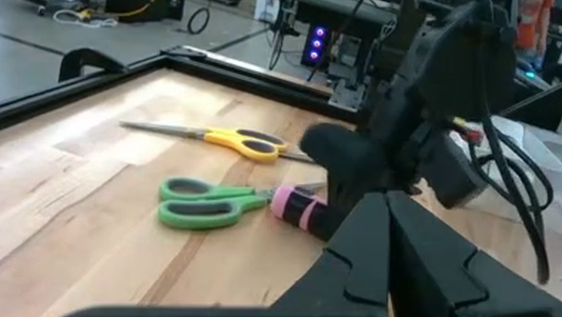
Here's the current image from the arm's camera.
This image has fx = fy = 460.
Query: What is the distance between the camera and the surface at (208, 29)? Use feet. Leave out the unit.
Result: 14
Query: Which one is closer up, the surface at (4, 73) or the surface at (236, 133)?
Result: surface at (236, 133)
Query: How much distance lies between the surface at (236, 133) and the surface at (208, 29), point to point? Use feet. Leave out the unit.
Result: 13
